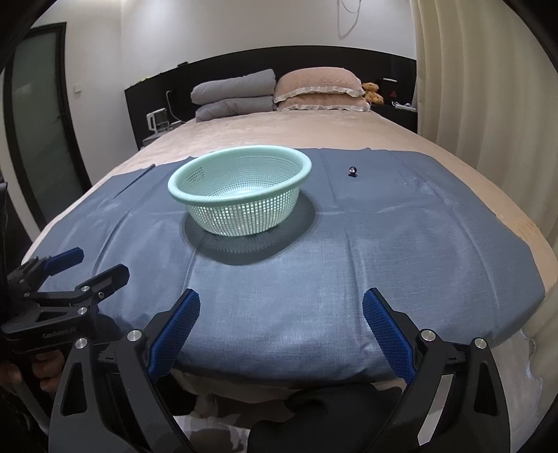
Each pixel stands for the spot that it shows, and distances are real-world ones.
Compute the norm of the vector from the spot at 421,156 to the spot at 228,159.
Estimated: 0.514m.
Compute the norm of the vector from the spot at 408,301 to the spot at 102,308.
Estimated: 0.369m.
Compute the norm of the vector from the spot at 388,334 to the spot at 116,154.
Estimated: 2.421m.
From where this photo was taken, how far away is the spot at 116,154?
Approximately 1.614m.
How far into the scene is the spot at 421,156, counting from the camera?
Looks like 0.479m.
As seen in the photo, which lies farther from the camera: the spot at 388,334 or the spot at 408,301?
The spot at 408,301, it's more distant.
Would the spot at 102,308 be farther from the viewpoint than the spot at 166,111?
no
